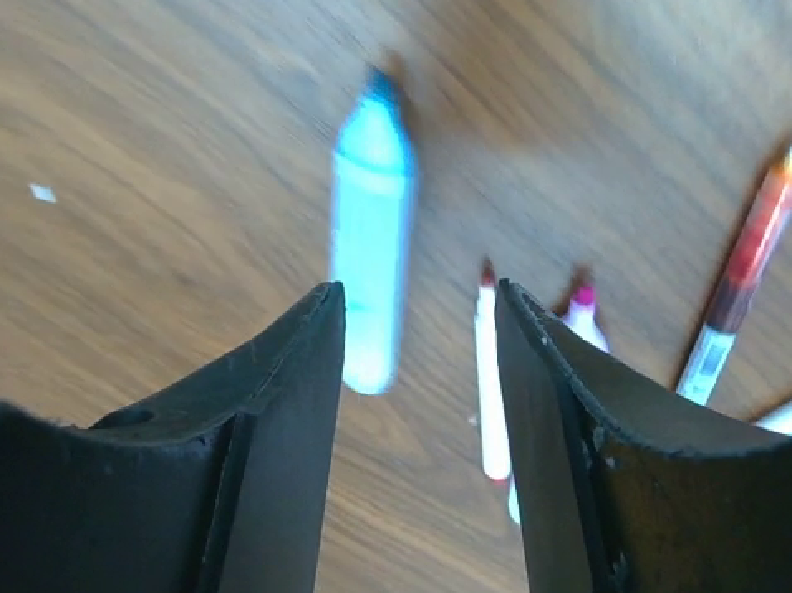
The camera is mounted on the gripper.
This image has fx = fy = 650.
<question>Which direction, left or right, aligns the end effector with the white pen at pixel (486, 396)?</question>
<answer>Right</answer>
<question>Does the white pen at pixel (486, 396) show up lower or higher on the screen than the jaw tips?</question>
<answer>Lower</answer>
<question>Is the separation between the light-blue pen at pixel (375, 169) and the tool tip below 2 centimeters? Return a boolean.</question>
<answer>False</answer>
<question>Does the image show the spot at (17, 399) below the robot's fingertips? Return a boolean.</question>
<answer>True</answer>
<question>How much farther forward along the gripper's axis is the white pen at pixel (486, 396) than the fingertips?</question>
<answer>About 1.2 centimeters</answer>
